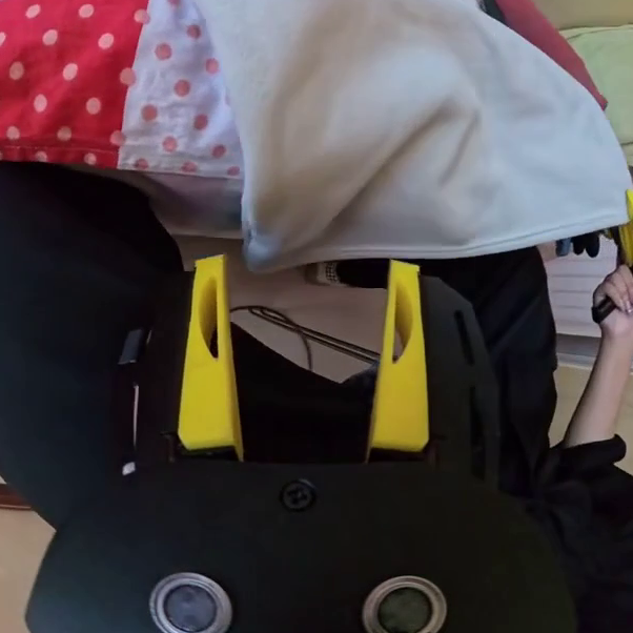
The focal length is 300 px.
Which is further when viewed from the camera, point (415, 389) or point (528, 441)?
point (528, 441)

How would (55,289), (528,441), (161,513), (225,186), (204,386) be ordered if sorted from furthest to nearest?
(528,441) → (225,186) → (55,289) → (204,386) → (161,513)

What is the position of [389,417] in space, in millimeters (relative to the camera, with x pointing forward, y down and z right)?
(71, 26, 18)

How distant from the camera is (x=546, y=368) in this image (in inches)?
15.32

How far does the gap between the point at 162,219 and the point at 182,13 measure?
16.1 centimetres

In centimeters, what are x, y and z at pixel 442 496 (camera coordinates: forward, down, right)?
(5.2, 3.7, 2.5)

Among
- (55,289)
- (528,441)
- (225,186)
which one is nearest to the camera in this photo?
(55,289)

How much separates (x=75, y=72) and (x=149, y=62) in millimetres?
35

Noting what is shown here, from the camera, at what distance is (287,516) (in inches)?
1.95

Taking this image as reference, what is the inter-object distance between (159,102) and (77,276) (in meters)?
0.09

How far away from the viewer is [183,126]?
0.385ft

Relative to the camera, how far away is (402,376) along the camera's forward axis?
3.12 inches

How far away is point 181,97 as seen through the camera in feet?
0.35

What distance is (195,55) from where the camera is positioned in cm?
9.6

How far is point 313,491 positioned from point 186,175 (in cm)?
17.1

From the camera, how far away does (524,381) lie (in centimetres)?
38.7

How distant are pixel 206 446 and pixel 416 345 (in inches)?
2.50

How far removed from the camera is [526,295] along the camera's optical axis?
0.44 m

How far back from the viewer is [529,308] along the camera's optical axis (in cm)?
43.0

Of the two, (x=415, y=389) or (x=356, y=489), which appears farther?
(x=415, y=389)

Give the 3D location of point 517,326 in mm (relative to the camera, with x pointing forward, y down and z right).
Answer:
(421, 28, 326)

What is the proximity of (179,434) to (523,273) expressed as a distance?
56.8 cm

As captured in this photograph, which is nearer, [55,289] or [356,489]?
[356,489]
